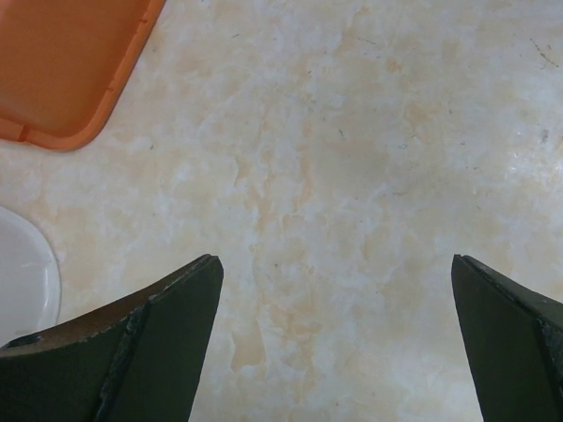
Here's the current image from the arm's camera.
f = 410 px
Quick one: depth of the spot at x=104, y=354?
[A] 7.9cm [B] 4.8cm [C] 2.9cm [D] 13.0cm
A
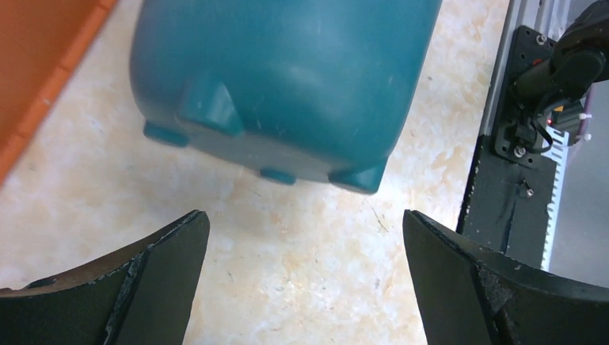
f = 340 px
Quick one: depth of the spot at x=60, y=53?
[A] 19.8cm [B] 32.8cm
B
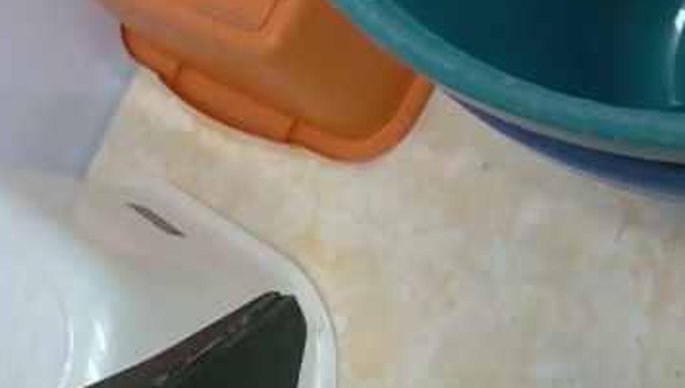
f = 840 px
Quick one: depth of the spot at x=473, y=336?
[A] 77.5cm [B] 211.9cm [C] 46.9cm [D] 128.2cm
C
